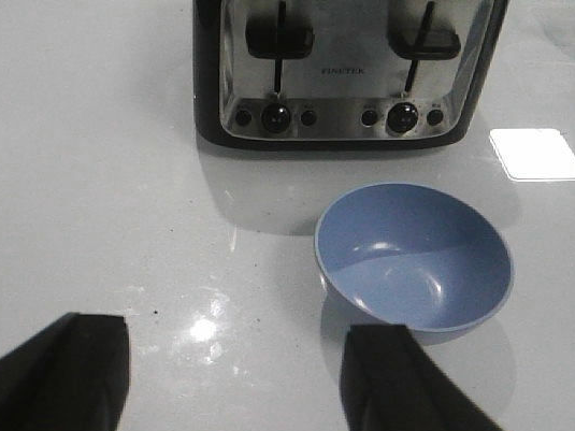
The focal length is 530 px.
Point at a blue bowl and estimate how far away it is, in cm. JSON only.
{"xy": [408, 257], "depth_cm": 42.5}
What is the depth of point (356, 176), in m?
0.501
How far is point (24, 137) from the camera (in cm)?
54.0
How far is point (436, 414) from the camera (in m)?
0.084
